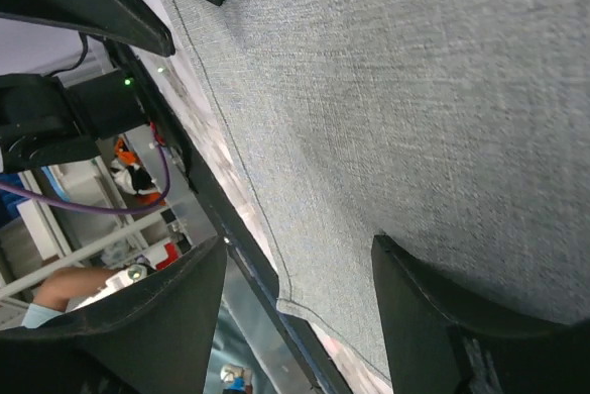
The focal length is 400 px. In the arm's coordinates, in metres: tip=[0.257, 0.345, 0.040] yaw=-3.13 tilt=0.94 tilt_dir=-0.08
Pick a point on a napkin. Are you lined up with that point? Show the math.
Napkin: pixel (443, 98)
Spot straight below the gripper: (347, 215)
Gap right in the picture ≈ 0.032 m
Gap up in the picture ≈ 0.071 m
Picture right, in the arm's axes = (cos(yaw), sin(yaw)) = (cos(-3.13), sin(-3.13)) = (-1.000, -0.012)
Picture up, in the arm's axes = (-sin(yaw), cos(yaw)) = (0.012, -1.000)
Move = gap right × picture right + gap up × picture up = 0.032 × (-1.000, -0.012) + 0.071 × (0.012, -1.000) = (-0.031, -0.071) m
Goal = tip + move = (0.257, 0.345) + (-0.031, -0.071) = (0.226, 0.274) m
Distance to move = √((-0.031)² + (-0.071)²) = 0.077 m
Lined up (within 0.02 m)? 0.077 ≥ 0.02, so no
